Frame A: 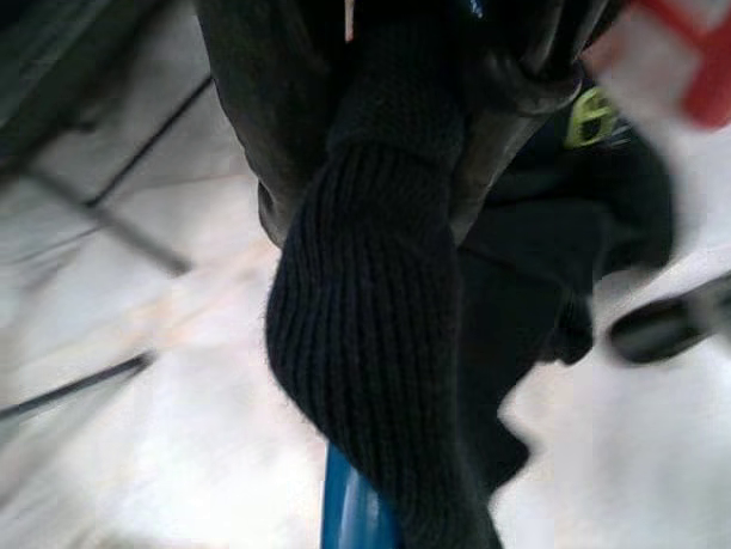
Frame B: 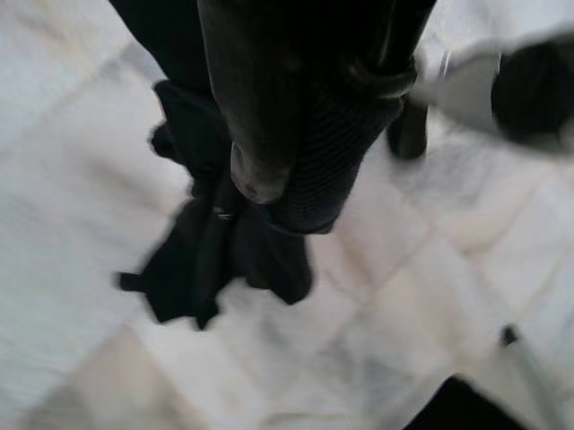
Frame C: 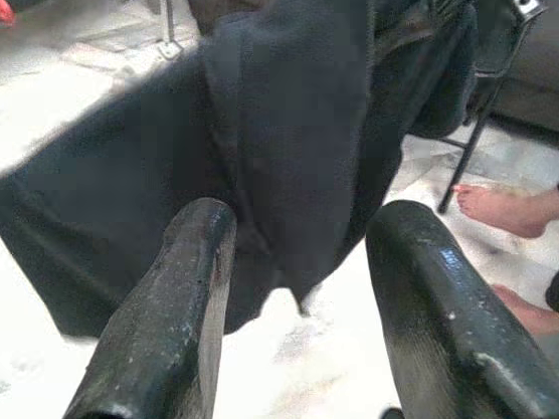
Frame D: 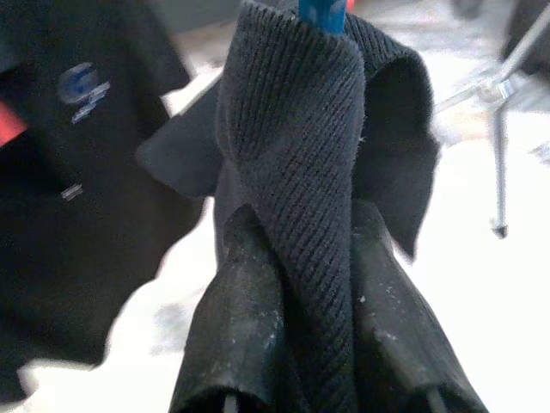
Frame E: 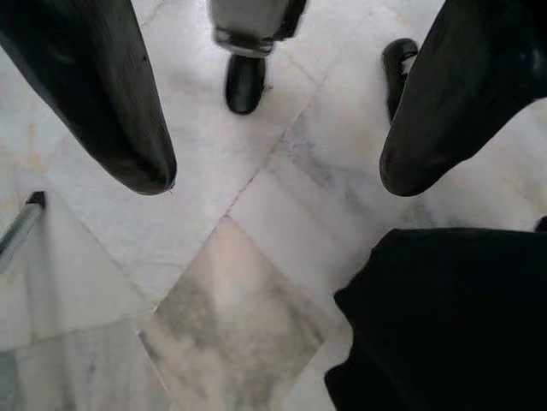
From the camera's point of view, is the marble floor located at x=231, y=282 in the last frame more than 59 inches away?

No

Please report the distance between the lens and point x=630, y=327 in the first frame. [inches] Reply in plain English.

Point x=630, y=327 in the first frame appears at a camera distance of 24.5 inches.

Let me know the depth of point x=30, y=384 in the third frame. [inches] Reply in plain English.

In camera coordinates, point x=30, y=384 in the third frame has a depth of 29.8 inches.

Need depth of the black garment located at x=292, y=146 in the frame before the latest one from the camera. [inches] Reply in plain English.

The black garment located at x=292, y=146 in the frame before the latest one lies at roughly 2.5 inches from the camera.

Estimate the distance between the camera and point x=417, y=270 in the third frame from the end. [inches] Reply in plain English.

The camera's distance to point x=417, y=270 in the third frame from the end comes out to 2.9 inches.

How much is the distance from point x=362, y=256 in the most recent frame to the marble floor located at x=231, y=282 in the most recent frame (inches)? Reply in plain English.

Going straight from point x=362, y=256 in the most recent frame to the marble floor located at x=231, y=282 in the most recent frame covers 10.0 inches.

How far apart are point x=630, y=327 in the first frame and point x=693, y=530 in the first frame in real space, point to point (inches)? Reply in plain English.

Straight-line distance, point x=630, y=327 in the first frame to point x=693, y=530 in the first frame: 9.9 inches.

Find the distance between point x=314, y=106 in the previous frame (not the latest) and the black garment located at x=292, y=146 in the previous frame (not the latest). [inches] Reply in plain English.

The black garment located at x=292, y=146 in the previous frame (not the latest) lies at a distance from point x=314, y=106 in the previous frame (not the latest) of about 0.3 inches.

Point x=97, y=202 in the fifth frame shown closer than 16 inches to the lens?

No

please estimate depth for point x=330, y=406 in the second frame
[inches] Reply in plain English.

Point x=330, y=406 in the second frame is at a depth of 25.6 inches.

